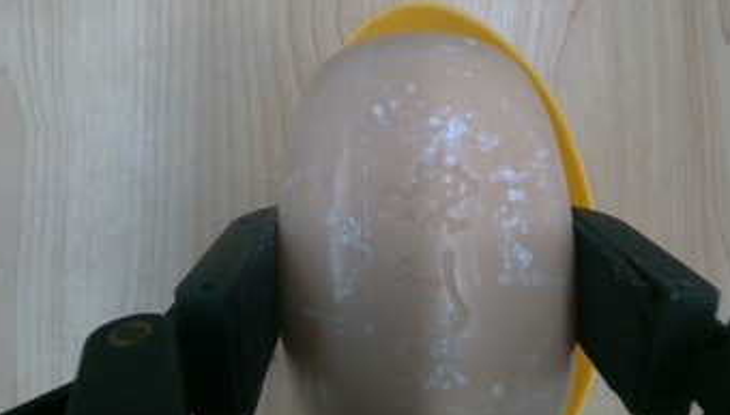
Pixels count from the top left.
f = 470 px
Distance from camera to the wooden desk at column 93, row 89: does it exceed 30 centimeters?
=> No.
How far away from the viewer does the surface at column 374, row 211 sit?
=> 7.7 centimeters.
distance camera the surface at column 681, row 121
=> 17.9 centimeters.
